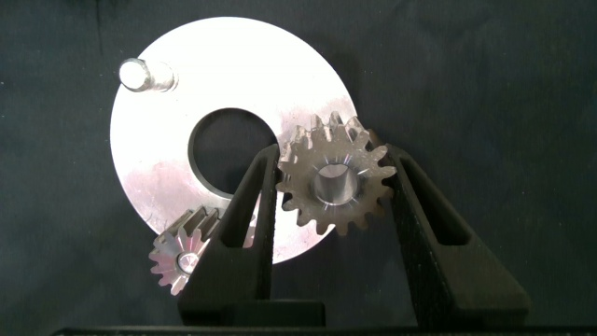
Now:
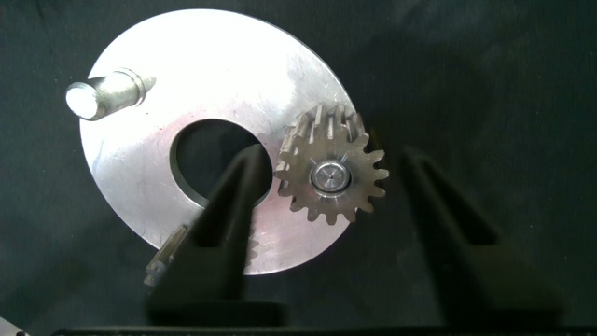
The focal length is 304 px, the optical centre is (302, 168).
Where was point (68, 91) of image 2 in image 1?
[122, 66]
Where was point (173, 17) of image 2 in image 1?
[208, 17]
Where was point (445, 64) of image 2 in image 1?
[428, 49]
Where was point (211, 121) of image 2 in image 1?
[231, 111]
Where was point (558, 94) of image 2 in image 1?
[523, 71]
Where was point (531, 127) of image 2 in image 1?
[506, 100]
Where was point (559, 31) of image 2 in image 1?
[513, 20]
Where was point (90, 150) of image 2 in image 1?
[121, 137]
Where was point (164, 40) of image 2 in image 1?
[198, 36]
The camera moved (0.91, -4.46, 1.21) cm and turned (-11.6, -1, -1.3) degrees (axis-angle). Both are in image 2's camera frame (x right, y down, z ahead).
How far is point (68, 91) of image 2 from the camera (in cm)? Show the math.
Same point in image 1: (122, 66)
Lens distortion: small
Corrected for the turn = (122, 66) rotated by (11.6, 1, 1.3) degrees = (115, -12)
Parallax in y = -12 − 91 = -103 px
Pixels from centre = -12 − 168 = -180 px
Depth = (focal length × move down − pixels from centre × move ahead) / parallax = (304 × (-4.46) − (-180) × 1.21) / (-103) = (-1355.84 − (-217.8)) / (-103) = -1138.04 / (-103) = 11.0 cm
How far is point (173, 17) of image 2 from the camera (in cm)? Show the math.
Same point in image 1: (208, 17)
Lens distortion: small
Corrected for the turn = (208, 17) rotated by (11.6, 1, 1.3) degrees = (206, -71)
Parallax in y = -71 − 17 = -88 px
Pixels from centre = -71 − 168 = -239 px
Depth = (focal length × move down − pixels from centre × move ahead) / parallax = (304 × (-4.46) − (-239) × 1.21) / (-88) = (-1355.84 − (-289.19)) / (-88) = -1066.65 / (-88) = 12.1 cm
